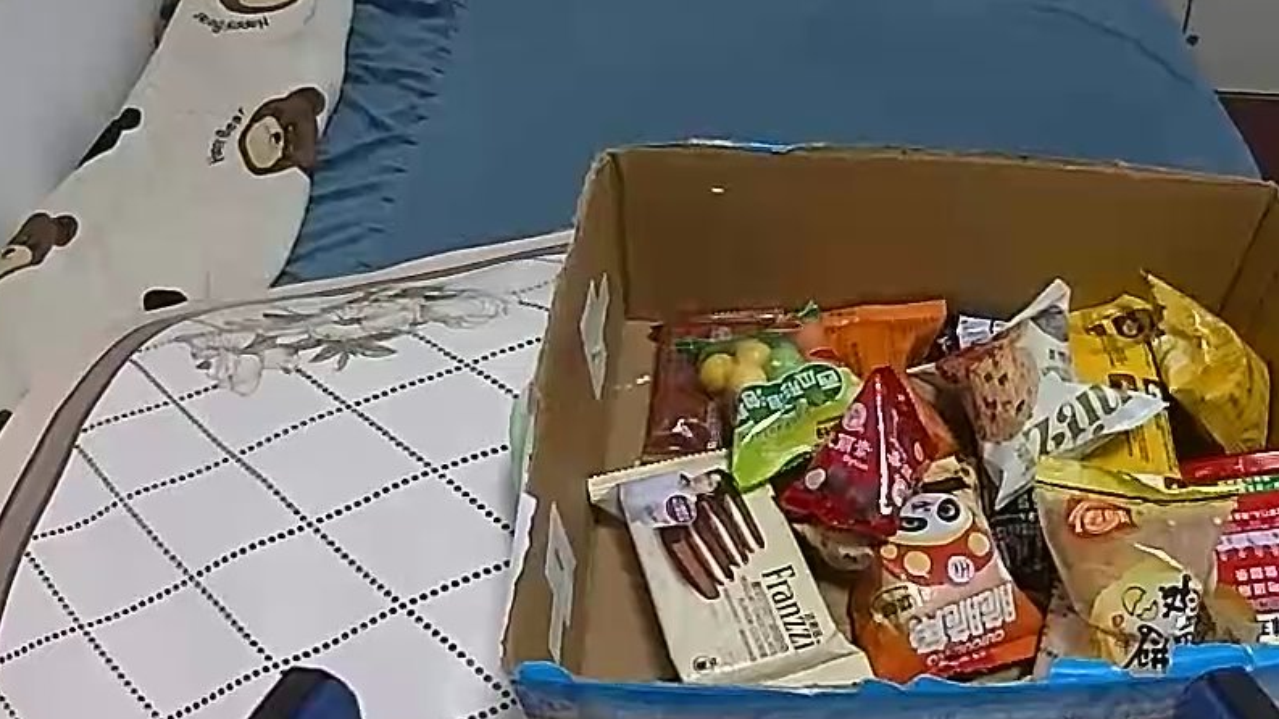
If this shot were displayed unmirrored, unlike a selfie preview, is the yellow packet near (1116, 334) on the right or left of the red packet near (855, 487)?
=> right
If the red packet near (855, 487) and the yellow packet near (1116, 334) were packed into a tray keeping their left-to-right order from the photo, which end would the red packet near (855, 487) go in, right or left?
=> left
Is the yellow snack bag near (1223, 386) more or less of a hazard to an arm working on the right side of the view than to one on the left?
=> more
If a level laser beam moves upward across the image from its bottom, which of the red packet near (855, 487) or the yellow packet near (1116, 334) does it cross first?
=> the red packet
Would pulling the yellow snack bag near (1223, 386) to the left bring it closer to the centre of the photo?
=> yes
